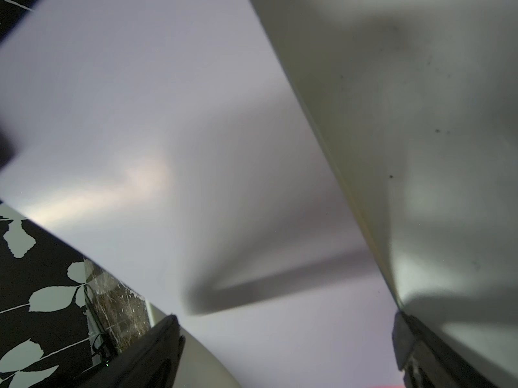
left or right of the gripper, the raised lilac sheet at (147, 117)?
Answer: Left.
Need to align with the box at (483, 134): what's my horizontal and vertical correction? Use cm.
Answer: Right by 6.6 cm, then up by 7.3 cm.
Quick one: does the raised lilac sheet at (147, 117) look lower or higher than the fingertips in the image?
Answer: Higher.
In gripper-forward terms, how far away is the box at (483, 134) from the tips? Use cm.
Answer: Approx. 1.3 cm.
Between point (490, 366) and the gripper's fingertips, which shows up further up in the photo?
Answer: The gripper's fingertips.
